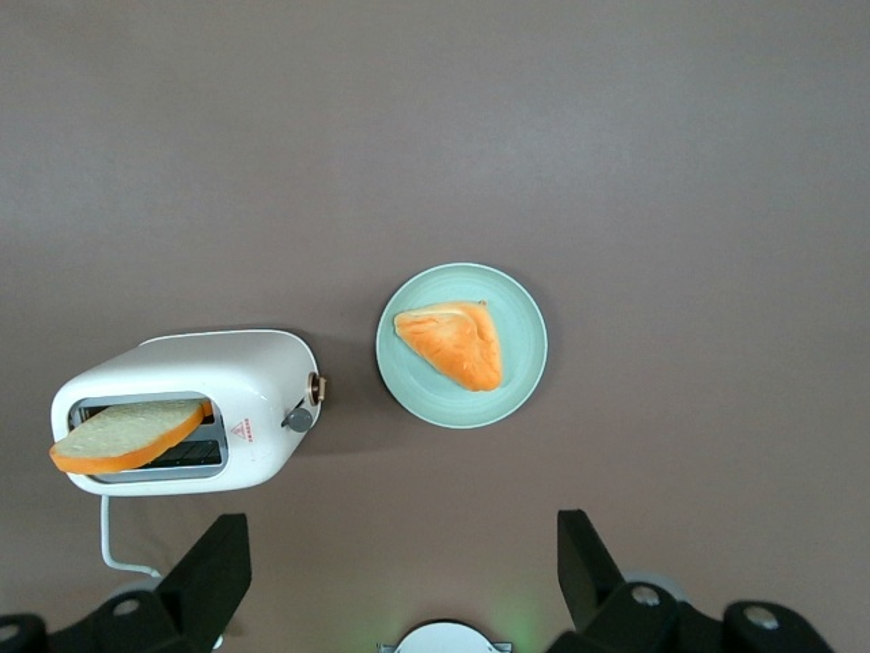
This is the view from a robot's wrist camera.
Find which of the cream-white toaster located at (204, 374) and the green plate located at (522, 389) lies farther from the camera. the green plate
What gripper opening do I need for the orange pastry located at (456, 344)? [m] roughly 0.104 meters
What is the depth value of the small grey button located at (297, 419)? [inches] roughly 20.0 inches
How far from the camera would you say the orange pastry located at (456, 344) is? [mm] roughly 589 millimeters
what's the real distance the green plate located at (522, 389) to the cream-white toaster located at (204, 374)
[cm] roughly 35.0 centimeters
